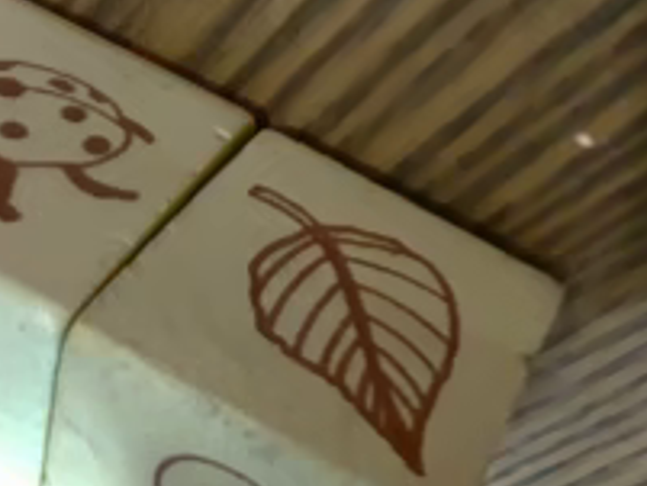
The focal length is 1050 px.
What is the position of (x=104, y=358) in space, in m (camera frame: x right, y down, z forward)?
(-0.015, 0.008, 0.080)

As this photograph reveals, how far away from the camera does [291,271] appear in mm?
87

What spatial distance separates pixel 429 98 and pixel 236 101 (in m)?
0.019

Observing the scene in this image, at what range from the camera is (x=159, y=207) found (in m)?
0.088

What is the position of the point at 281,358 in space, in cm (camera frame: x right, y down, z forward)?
(-0.3, 0.9, 8.1)

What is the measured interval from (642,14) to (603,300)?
0.095ft

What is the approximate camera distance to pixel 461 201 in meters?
0.093

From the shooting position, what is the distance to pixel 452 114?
0.290ft

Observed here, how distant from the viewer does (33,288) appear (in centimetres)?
8.1

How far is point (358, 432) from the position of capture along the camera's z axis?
79mm

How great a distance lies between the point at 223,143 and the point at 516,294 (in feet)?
0.095

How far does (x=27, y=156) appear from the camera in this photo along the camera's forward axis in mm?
89

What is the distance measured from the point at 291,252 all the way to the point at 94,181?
1.7cm

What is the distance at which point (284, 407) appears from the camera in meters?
0.079

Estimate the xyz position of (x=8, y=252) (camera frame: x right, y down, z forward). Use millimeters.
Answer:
(-23, 1, 83)

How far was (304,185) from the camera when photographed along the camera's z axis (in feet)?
0.304
